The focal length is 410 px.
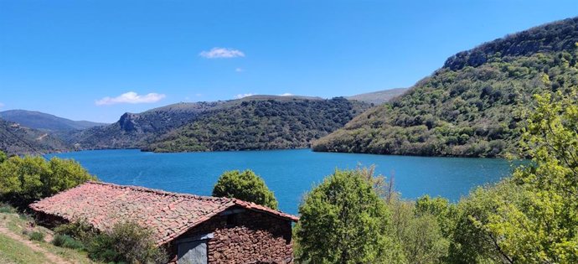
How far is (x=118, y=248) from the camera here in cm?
1933

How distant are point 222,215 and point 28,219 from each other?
15.6 metres

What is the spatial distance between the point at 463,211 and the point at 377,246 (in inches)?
199

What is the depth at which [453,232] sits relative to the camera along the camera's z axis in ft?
70.3

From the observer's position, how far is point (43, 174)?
3734 centimetres

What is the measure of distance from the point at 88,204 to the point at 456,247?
2212 cm

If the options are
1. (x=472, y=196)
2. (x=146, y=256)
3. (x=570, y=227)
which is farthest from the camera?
(x=472, y=196)

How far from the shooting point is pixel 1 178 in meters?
37.6

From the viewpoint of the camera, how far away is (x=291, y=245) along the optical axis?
23.7m

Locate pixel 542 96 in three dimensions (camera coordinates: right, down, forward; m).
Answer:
(6.77, -0.94, 10.99)

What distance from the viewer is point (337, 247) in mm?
19578

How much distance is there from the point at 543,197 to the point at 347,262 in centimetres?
1082

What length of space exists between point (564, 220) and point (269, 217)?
15218 mm

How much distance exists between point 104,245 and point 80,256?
1.10m

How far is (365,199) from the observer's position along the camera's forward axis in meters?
20.5

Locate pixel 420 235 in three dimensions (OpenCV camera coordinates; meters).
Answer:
(8.33, 6.56, 25.98)

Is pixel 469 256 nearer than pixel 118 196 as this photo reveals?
Yes

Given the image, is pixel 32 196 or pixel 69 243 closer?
pixel 69 243

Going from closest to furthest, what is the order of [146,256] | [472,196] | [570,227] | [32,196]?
[570,227] → [146,256] → [472,196] → [32,196]

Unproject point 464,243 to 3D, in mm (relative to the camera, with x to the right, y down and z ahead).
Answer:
(8790, 5581, 20609)

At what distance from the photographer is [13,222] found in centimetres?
2494

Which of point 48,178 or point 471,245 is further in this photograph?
point 48,178

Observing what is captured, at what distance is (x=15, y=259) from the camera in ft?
49.6
